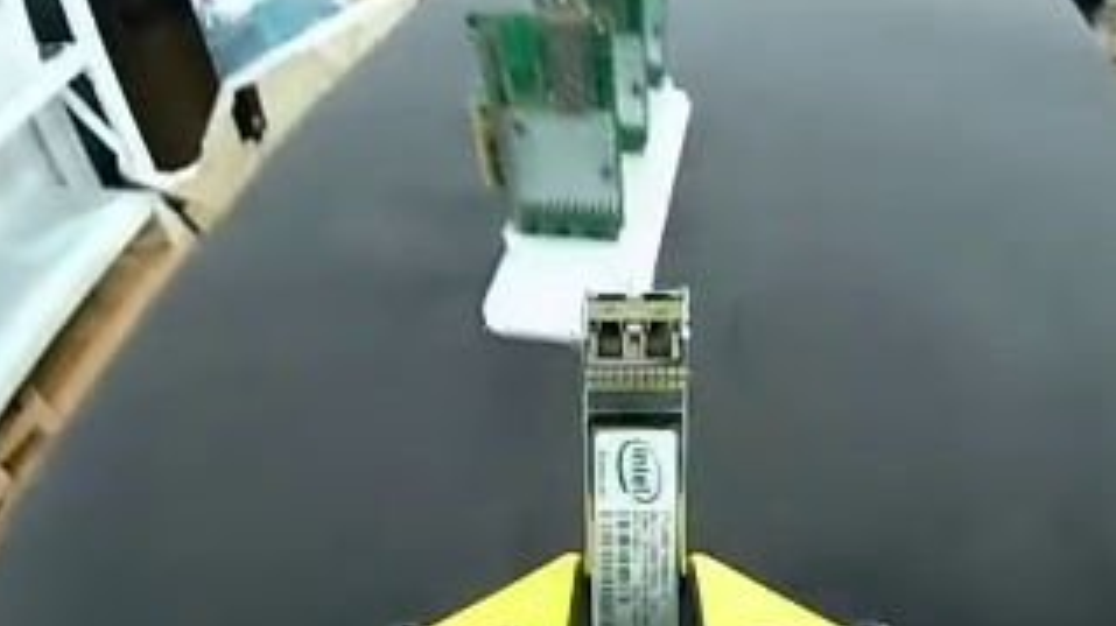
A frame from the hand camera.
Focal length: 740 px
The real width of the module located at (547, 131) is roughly 7 centimeters.
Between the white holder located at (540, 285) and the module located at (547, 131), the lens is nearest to the module.
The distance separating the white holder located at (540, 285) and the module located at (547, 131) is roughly 9 centimeters.
